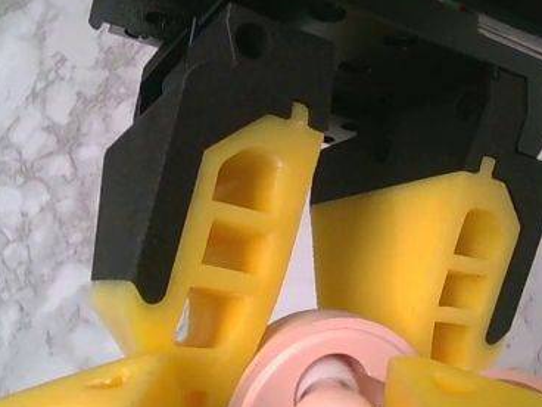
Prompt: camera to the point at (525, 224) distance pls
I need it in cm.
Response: approximately 12 cm

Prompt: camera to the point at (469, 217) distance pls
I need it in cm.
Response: approximately 12 cm

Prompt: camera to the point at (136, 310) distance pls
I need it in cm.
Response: approximately 9 cm

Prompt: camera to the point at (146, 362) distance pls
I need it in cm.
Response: approximately 9 cm

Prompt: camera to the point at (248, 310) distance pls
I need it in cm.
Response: approximately 10 cm

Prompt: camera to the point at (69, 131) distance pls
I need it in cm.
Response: approximately 45 cm

